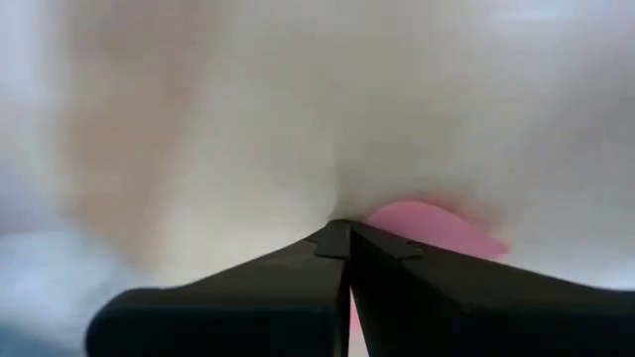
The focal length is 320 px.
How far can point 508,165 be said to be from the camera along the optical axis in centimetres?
7.0

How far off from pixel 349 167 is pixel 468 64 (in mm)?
32

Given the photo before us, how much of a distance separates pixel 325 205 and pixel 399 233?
0.84 inches

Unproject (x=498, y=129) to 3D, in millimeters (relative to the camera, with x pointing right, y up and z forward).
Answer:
(37, 10, 65)

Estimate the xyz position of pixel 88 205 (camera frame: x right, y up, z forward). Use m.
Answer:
(-0.072, -0.008, 0.101)

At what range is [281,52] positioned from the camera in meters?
0.06

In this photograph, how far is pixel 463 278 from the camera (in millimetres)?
51

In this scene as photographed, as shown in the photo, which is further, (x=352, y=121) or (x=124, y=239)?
(x=124, y=239)

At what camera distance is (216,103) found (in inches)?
2.79

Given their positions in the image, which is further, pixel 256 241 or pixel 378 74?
pixel 256 241

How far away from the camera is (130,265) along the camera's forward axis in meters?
0.12

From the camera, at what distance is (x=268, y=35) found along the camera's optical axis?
2.40 inches

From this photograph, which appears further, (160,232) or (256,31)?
(160,232)

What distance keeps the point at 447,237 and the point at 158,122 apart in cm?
8.0

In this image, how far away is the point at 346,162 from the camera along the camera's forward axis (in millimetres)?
75

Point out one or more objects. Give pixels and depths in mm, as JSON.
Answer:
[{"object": "spatula", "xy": [436, 223], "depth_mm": 84}]

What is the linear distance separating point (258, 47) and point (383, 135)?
3.1 cm

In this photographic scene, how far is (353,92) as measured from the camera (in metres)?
0.07
